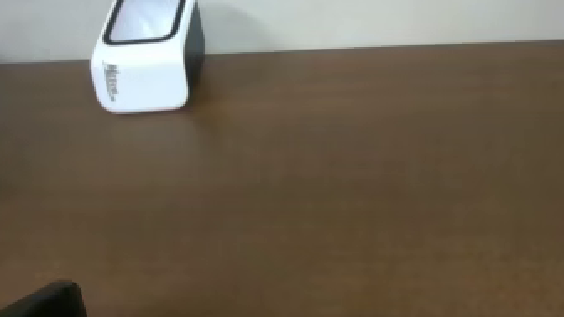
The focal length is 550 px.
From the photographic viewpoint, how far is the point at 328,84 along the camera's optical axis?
21.78 inches

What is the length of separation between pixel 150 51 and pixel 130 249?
21.3 centimetres

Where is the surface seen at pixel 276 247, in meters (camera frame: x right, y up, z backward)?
(-0.002, -0.058, -0.367)

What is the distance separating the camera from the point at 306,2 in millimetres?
603

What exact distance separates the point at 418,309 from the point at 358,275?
43 mm

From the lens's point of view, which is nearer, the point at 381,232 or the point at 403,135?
the point at 381,232

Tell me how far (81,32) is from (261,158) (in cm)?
35.0

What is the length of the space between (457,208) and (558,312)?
0.10 metres

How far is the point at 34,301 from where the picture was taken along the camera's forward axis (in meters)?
0.09

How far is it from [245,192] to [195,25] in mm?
246

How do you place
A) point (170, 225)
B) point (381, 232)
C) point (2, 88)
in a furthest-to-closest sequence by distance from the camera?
1. point (2, 88)
2. point (170, 225)
3. point (381, 232)

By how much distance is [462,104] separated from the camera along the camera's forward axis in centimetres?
48.4

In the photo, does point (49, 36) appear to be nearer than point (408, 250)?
No

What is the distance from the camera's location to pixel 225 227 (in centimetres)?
39.2

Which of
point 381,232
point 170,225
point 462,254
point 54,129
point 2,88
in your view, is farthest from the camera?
point 2,88

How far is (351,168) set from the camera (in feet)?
1.41

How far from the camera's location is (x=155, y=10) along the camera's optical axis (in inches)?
22.31

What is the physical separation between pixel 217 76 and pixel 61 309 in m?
0.53

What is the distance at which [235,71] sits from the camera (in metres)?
0.61

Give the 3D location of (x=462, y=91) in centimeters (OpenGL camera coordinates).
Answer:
(17.4, 6.4, -50.5)

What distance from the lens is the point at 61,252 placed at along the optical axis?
1.304 feet

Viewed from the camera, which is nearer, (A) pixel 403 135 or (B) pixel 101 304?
(B) pixel 101 304

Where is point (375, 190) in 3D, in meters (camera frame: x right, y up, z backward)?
(0.070, -0.023, -0.400)
